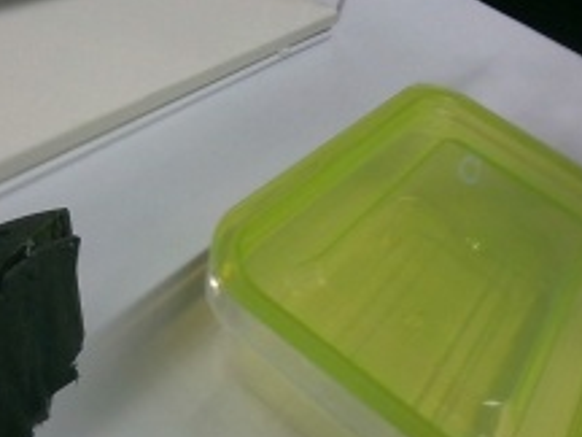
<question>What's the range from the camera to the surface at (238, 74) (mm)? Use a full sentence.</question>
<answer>From the viewpoint of this photo, the surface at (238, 74) is 287 millimetres away.</answer>
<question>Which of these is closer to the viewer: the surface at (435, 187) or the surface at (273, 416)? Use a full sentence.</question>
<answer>In the comparison between the surface at (435, 187) and the surface at (273, 416), the closer to the camera is the surface at (273, 416).</answer>
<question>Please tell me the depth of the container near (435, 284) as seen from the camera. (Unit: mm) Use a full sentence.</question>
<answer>The camera depth at the container near (435, 284) is 229 millimetres.</answer>
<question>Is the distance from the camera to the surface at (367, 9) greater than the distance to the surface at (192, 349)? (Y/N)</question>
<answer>Y</answer>
